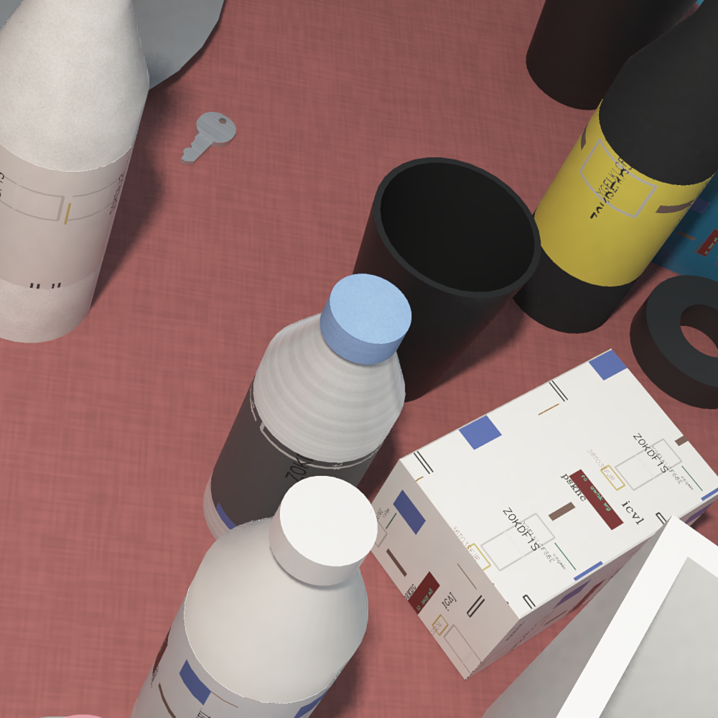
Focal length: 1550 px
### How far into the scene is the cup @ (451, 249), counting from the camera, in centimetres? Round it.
70

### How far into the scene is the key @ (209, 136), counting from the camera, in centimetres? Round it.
76

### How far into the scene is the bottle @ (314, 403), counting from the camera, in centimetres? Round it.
55

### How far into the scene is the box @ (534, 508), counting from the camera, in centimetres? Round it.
62

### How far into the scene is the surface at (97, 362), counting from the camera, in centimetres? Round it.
67

